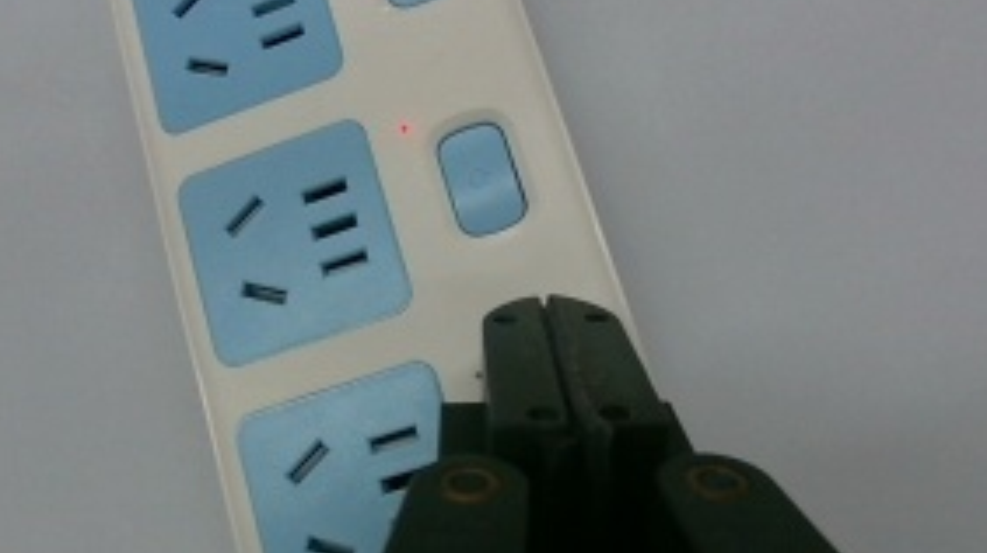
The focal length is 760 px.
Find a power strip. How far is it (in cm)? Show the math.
Pixel: (372, 197)
Opposite edges: (172, 260), (574, 165)
Span in the image = √((574 - 172)² + (260 - 165)²) = 413 px
Physical span ≈ 6.8 cm
Depth = focal length · physical span / span in the image = 760 · 6.8 / 413 = 12.5 cm
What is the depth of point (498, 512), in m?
0.067
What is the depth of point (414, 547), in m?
0.062
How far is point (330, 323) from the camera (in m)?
0.121
